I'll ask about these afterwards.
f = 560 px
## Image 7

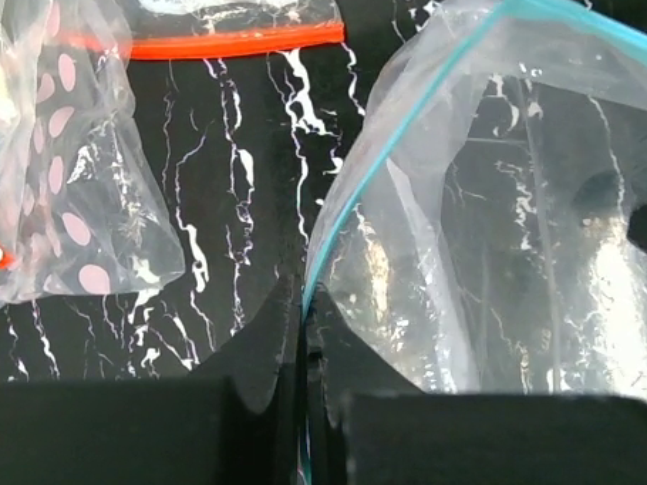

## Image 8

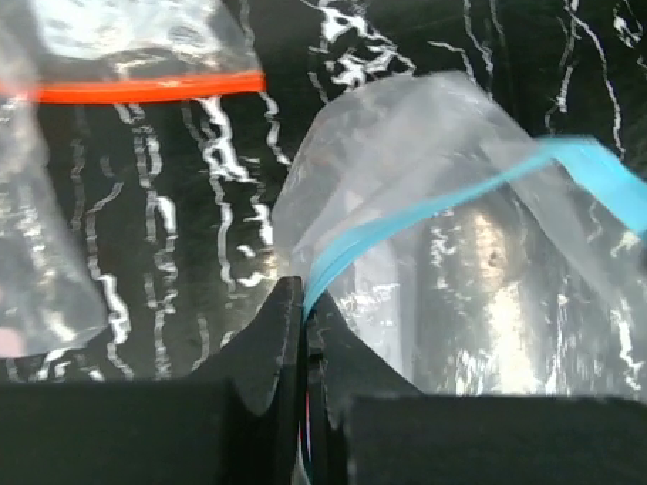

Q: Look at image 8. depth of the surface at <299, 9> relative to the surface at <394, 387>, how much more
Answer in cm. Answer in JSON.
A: {"result_cm": 27.6}
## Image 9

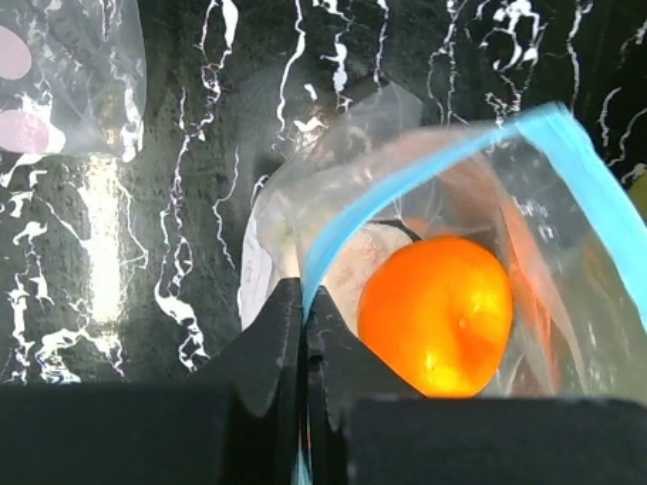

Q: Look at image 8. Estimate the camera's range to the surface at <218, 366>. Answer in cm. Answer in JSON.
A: {"result_cm": 9.0}
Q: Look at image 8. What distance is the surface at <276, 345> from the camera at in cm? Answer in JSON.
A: {"result_cm": 10.0}
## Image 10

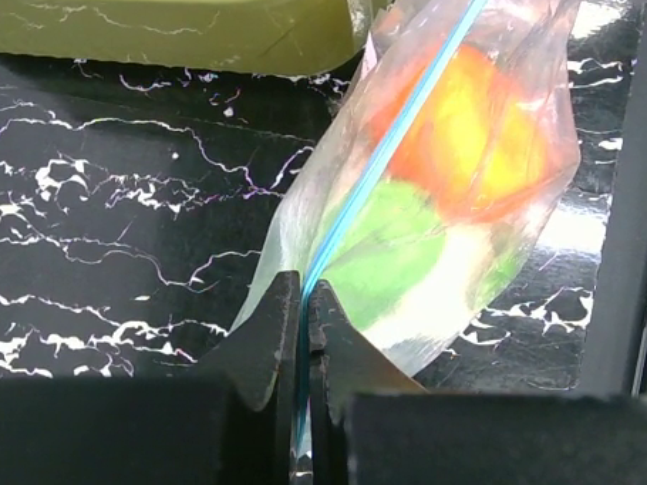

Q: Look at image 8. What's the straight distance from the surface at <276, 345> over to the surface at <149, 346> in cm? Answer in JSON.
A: {"result_cm": 33.4}
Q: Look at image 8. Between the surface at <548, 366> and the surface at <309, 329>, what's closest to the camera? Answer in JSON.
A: {"result": "surface at <309, 329>"}
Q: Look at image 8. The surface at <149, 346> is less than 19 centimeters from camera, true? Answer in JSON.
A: {"result": false}
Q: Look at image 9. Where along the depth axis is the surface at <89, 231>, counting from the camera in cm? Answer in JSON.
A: {"result_cm": 34.7}
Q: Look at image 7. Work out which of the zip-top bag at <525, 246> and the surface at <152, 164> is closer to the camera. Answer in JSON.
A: {"result": "zip-top bag at <525, 246>"}
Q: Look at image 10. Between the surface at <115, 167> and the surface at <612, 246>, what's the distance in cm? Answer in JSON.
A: {"result_cm": 33.8}
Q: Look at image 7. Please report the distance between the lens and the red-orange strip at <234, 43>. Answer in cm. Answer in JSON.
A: {"result_cm": 38.3}
